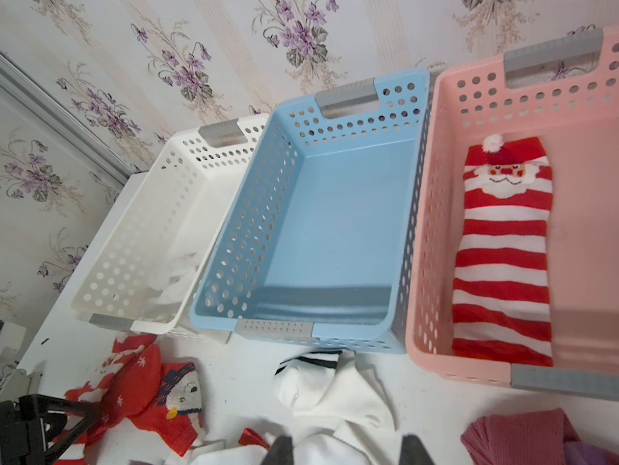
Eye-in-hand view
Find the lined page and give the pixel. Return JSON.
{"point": null}
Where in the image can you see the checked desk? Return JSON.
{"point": null}
